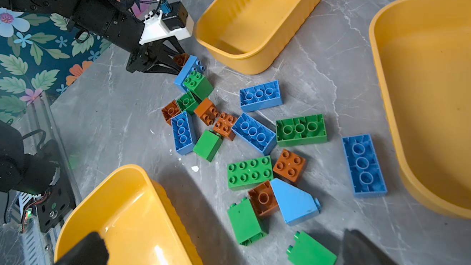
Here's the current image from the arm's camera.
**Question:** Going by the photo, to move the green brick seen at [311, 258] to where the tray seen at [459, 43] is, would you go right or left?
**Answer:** right

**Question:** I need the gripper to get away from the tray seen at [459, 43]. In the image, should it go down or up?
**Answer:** down

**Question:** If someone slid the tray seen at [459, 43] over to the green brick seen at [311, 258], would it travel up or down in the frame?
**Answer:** down

